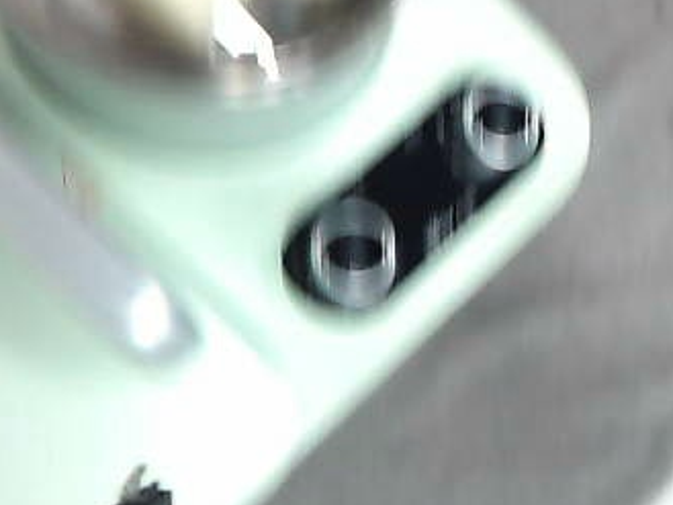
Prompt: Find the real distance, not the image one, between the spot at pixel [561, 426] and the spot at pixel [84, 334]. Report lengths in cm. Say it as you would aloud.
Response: twenty-three centimetres

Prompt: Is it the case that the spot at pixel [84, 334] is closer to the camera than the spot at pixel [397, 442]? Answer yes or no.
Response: yes

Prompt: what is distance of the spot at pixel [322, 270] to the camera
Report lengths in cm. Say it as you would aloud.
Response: thirty-six centimetres

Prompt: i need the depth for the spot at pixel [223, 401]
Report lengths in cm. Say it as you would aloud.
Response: thirty-two centimetres

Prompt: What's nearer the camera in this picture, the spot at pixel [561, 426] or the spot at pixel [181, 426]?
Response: the spot at pixel [181, 426]

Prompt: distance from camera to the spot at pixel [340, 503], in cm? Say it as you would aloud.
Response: forty-one centimetres

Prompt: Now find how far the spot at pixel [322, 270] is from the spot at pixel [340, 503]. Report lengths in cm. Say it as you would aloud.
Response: twelve centimetres

